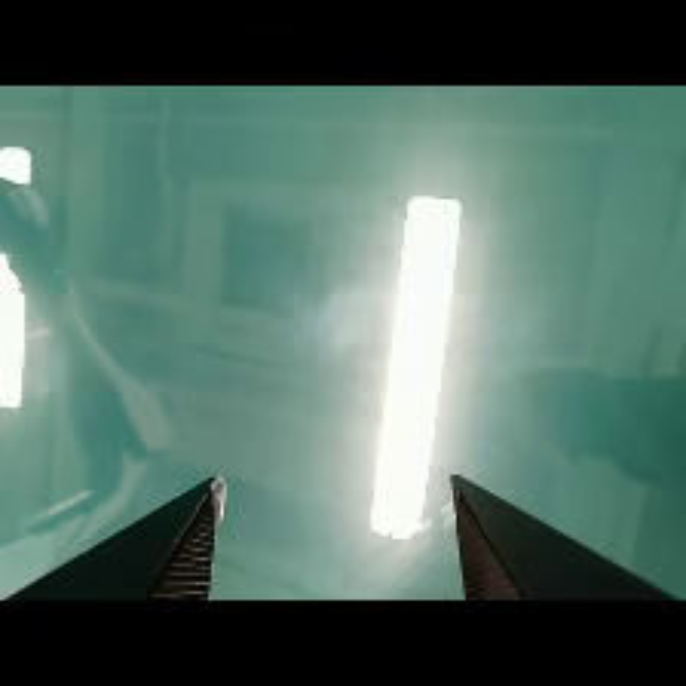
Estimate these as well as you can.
Operator: How far back from the lens is pixel x=445, y=473 in m? Round it. Just the number.
Robot: 0.29
Operator: Quick one: depth of pixel x=500, y=525 in m? Round it. Just the number.
Robot: 0.13
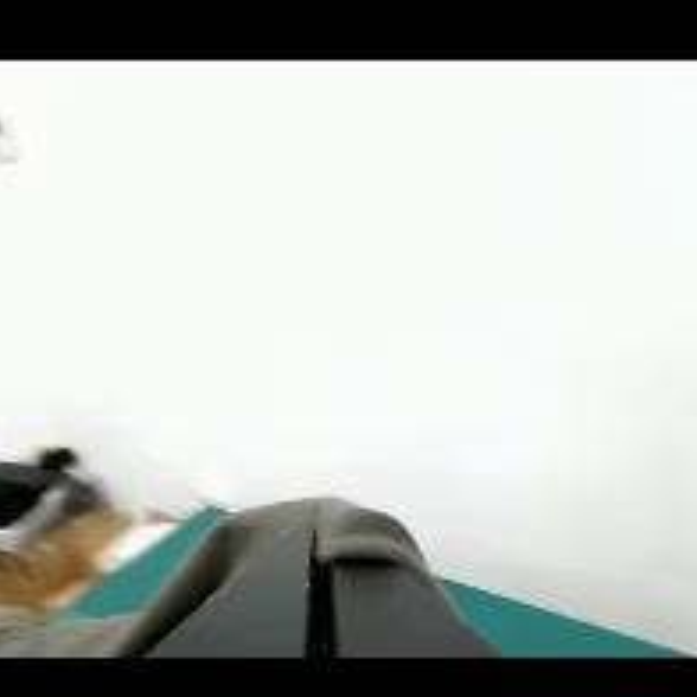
Operator: How far back from the lens is pixel x=318, y=520 in m? Round it. Just the number.
Robot: 0.15
Operator: Quick one: depth of pixel x=208, y=624 in m? Round it. Just the number.
Robot: 0.11
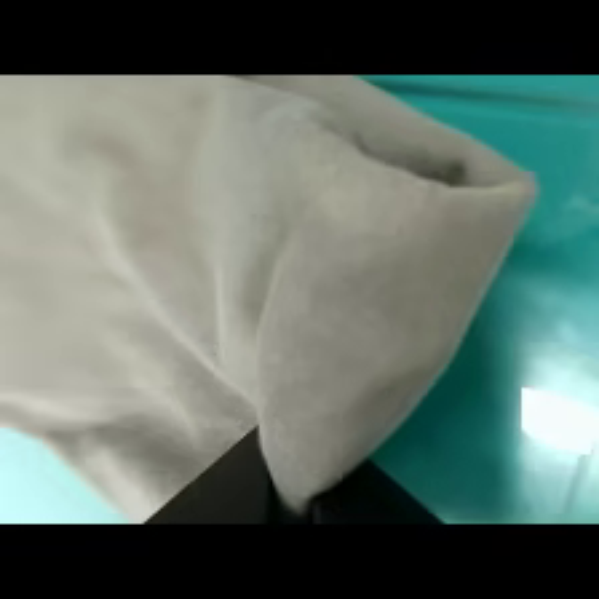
Operator: How far back from the lens is pixel x=359, y=498 in m? Round it. Just the number.
Robot: 0.11
Operator: Quick one: depth of pixel x=356, y=474 in m? Round it. Just the number.
Robot: 0.12
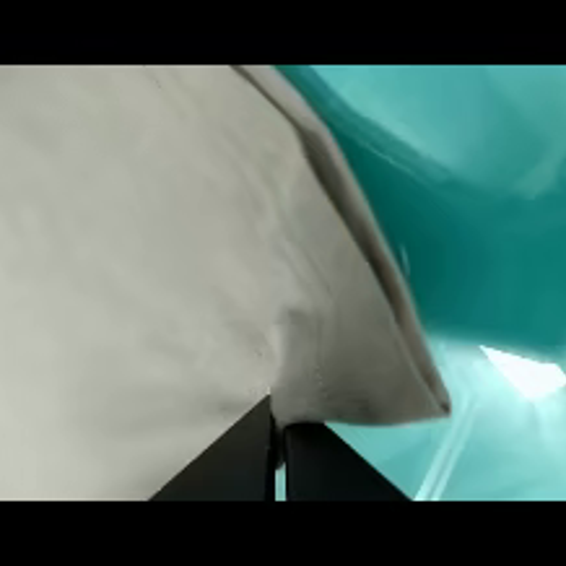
Operator: How far back from the lens is pixel x=292, y=463 in m? Round it. Just the number.
Robot: 0.12
Operator: Quick one: depth of pixel x=525, y=479 in m? Round it. Just the number.
Robot: 0.18
